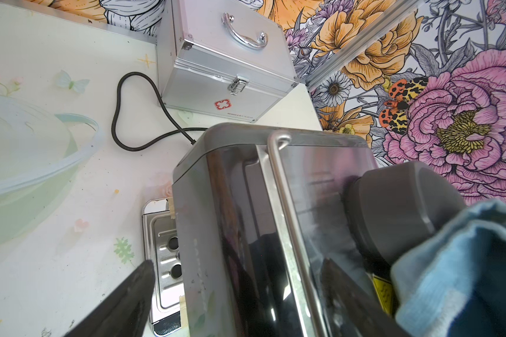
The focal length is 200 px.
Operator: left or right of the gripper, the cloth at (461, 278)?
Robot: right
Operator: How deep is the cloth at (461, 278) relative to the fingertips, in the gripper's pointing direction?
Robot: roughly 0.011 m
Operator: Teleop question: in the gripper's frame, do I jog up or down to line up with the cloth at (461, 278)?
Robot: down
